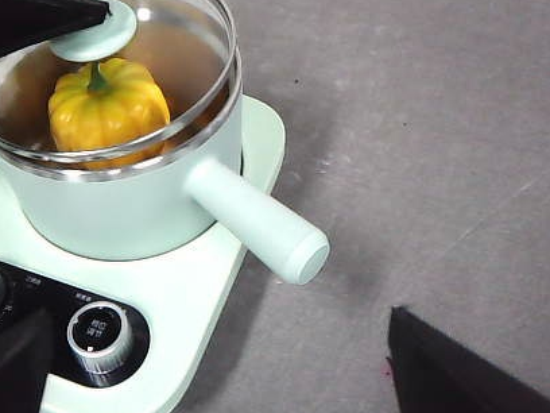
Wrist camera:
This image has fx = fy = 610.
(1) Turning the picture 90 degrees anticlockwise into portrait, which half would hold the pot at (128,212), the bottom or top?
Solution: bottom
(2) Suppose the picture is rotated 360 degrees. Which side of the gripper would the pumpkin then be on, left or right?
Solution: left
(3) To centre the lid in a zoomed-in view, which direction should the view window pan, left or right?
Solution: left
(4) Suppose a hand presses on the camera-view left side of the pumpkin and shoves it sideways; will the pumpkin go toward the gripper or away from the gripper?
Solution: toward the gripper
